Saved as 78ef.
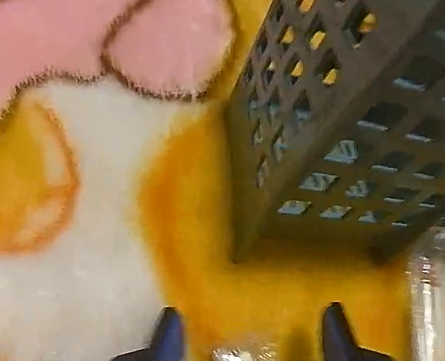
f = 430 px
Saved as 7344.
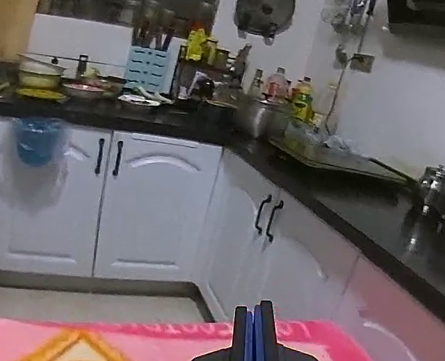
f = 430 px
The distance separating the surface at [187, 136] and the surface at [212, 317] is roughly 69.8 cm.
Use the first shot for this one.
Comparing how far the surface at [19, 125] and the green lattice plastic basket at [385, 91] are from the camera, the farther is the surface at [19, 125].
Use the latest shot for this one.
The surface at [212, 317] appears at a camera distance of 161.1 cm.
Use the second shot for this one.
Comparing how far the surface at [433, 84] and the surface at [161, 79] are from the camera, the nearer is the surface at [433, 84].
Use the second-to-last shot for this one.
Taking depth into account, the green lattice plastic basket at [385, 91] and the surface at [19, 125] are 11.8 cm apart.
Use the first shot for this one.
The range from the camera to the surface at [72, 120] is 14.5 cm.
